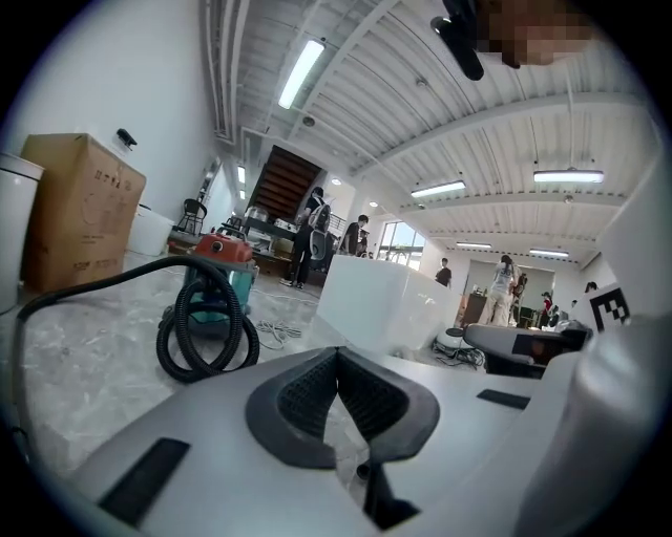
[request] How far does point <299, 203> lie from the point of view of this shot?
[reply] 437 centimeters
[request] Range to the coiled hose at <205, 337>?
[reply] 50 centimeters
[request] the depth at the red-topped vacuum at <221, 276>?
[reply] 44 centimeters
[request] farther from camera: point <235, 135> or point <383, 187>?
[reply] Point <383, 187>
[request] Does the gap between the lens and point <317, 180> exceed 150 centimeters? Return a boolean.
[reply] True
